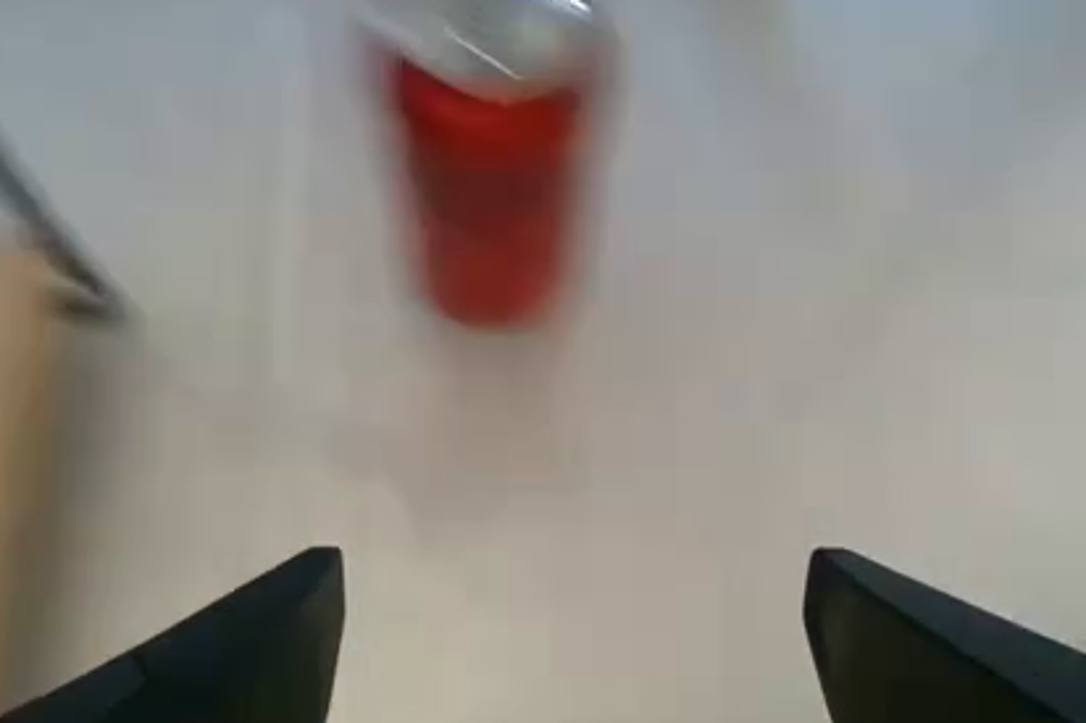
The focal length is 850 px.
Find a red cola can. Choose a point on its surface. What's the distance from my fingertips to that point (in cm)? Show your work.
Where the fingertips would meet: at (552, 591), depth ≈ 11.0 cm
Red cola can: at (498, 67), depth ≈ 21.1 cm
Ahead = object depth - fingertip depth = 21.1 - 11.0 = 10.1 cm
Right of the fingertips ≈ -0.4 cm
Down from the fingertips ≈ -11.2 cm
Total distance = √(ahead² + right² + down²) = √(10.1² + (-0.4)² + (-11.2)²) = 15.1 cm
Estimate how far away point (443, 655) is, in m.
0.28
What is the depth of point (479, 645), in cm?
28.0
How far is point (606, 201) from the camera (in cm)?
33.8
